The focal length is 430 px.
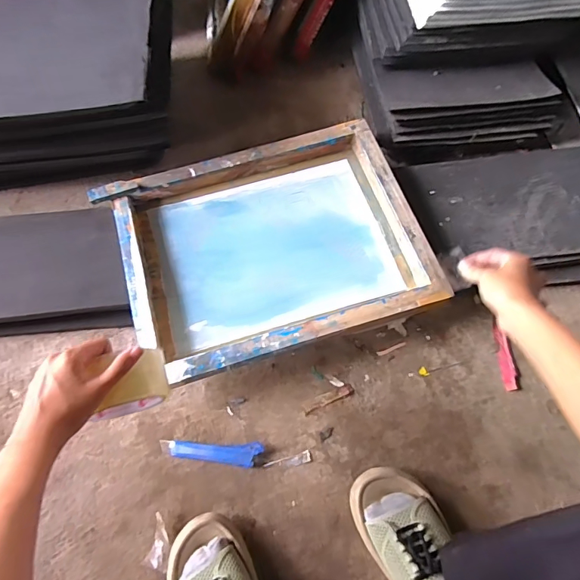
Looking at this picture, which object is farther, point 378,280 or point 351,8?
point 351,8

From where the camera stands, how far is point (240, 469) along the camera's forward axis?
2.021 ft

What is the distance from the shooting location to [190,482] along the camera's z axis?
0.611 meters

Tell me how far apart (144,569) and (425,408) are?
0.440m

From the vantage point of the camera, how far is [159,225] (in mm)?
707

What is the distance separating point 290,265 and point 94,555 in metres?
0.488

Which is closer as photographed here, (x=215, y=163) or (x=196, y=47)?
(x=215, y=163)

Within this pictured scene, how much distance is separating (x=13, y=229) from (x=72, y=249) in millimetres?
120

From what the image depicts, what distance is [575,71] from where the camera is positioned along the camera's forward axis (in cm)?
78.3

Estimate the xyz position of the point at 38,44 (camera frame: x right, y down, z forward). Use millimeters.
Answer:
(-393, -384, 638)

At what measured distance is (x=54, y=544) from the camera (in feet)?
1.890

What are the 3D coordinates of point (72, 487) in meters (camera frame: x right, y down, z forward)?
(-0.307, 0.277, 0.605)

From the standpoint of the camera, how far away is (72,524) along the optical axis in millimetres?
589

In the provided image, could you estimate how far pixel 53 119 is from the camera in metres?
0.604

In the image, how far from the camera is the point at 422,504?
1.867 feet

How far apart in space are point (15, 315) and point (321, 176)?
55.9 cm

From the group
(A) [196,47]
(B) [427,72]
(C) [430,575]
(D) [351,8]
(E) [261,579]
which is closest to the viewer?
(C) [430,575]

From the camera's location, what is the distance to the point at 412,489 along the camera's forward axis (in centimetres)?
58.4

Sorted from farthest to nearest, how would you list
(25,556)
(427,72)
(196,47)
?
(196,47)
(427,72)
(25,556)

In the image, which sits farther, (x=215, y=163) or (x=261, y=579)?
(x=215, y=163)

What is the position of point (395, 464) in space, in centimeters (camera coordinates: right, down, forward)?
(14.8, 24.6, 63.1)

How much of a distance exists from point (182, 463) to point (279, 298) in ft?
0.906
